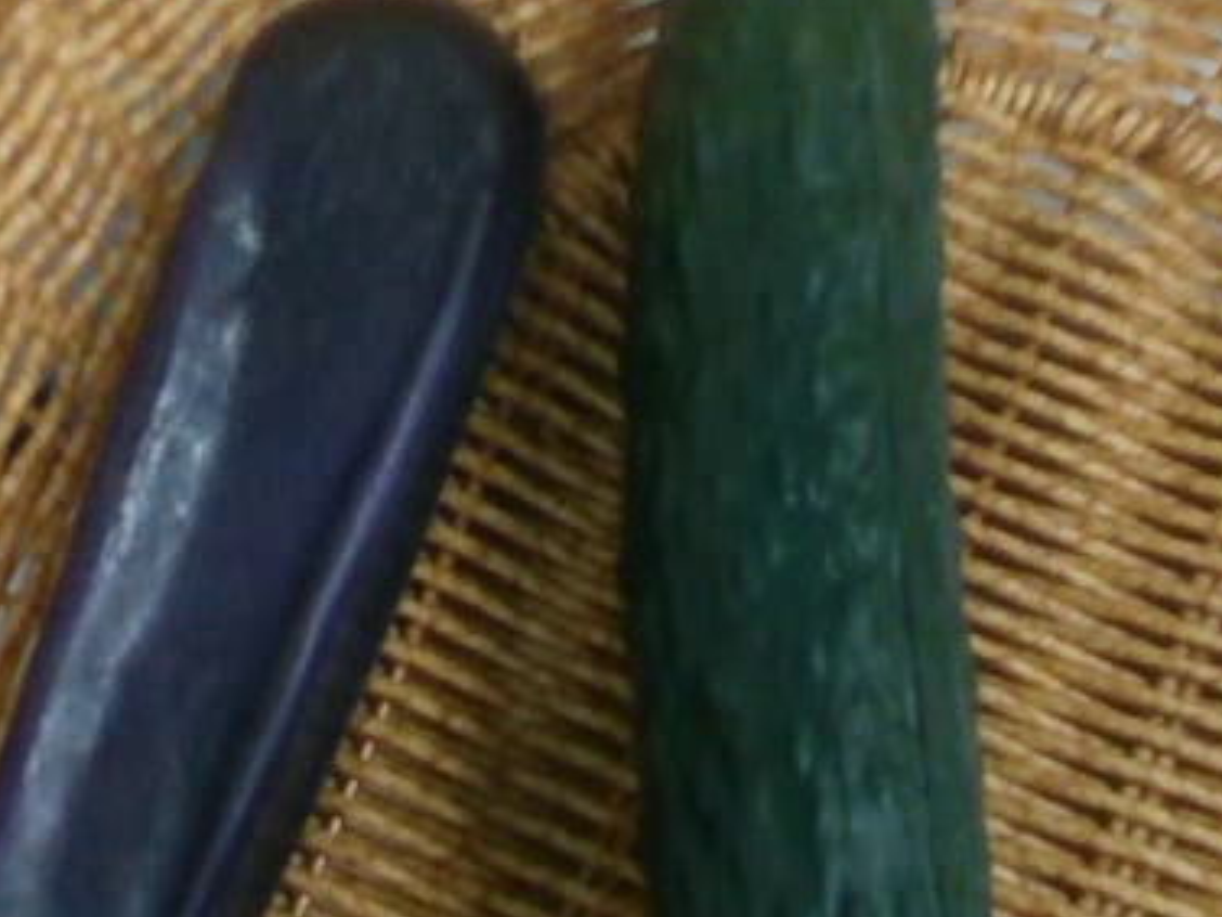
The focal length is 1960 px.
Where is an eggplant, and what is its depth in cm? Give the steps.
Location: (219, 707)
Edge pixels: (12, 738), (287, 854)
Span in pixels = √((287 - 12)² + (854 - 738)²) = 298 px
Real span ≈ 3.3 cm
Distance = focal length · real span / span in pixels = 1960 · 3.3 / 298 = 21.7 cm
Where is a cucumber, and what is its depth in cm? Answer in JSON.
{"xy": [804, 736], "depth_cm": 19.6}
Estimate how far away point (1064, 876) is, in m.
0.243
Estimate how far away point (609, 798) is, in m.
0.245
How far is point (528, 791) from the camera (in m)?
0.245
